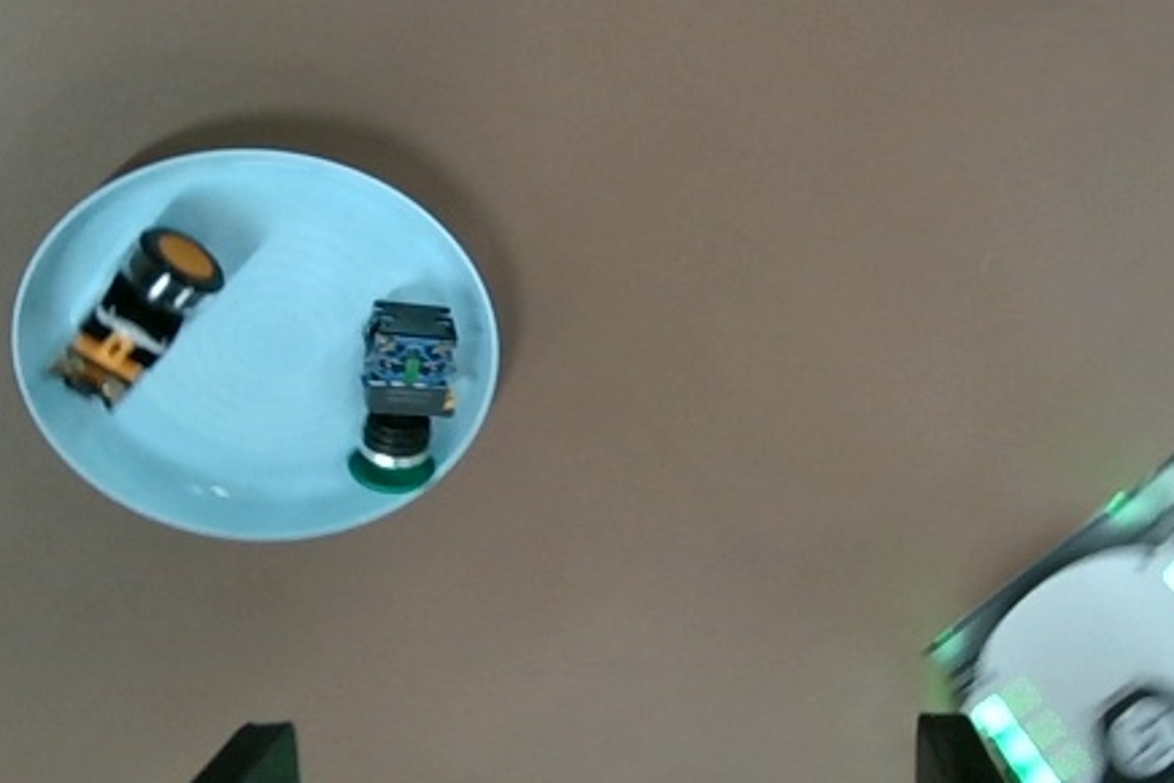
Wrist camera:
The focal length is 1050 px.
Side to side, the width of the pale blue plate at (230,438) is about 18.5 centimeters.
